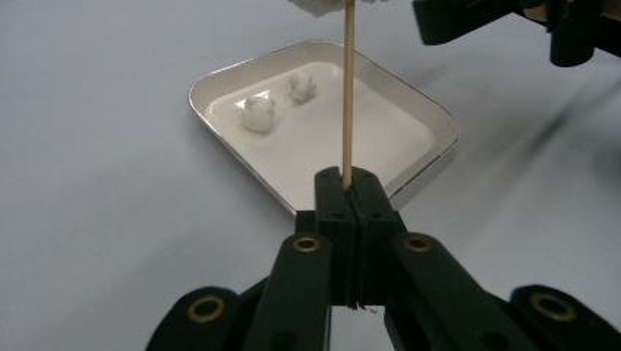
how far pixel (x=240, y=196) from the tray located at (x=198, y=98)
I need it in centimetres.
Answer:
8.0 cm.
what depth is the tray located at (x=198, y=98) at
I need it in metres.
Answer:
0.216 m.
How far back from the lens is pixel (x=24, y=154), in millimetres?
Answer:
182 mm.
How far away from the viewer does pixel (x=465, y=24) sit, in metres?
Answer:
0.154 m.
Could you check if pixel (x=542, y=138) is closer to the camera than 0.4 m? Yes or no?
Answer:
Yes.
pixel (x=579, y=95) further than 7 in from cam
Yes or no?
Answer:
Yes.
